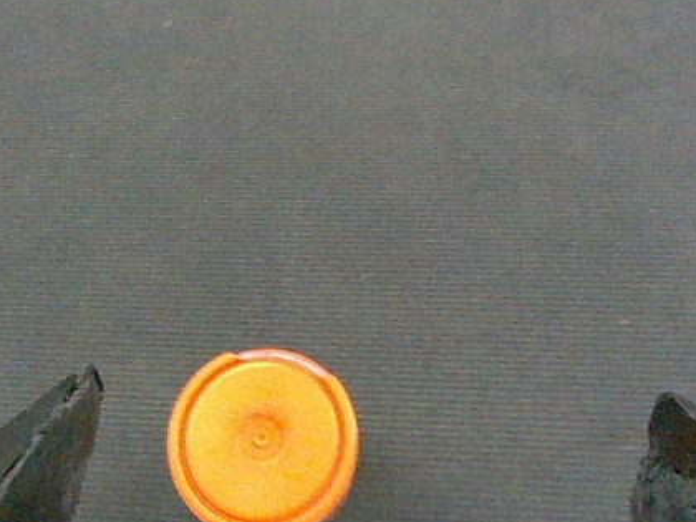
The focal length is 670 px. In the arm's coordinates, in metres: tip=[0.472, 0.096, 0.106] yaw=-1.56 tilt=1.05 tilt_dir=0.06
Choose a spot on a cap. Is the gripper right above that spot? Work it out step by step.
Cap: pixel (264, 446)
Where the gripper would land: (352, 482)
Gap right in the picture: about -0.021 m
Gap up in the picture: about 0.008 m
Picture right, in the arm's axes = (cos(yaw), sin(yaw)) = (cos(-1.56), sin(-1.56)) = (0.011, -1.000)
Picture up, in the arm's axes = (-sin(yaw), cos(yaw)) = (1.000, 0.011)
Move = gap right * picture right + gap up * picture up = -0.021 * (0.011, -1.000) + 0.008 * (1.000, 0.011) = (0.008, 0.021) m
Target = tip + move = (0.472, 0.096) + (0.008, 0.021) = (0.480, 0.117) m
Distance to move = sqrt(0.008^2 + 0.021^2) = 0.022 m
Lined up (within 0.02 m)? 0.022 >= 0.02, so no
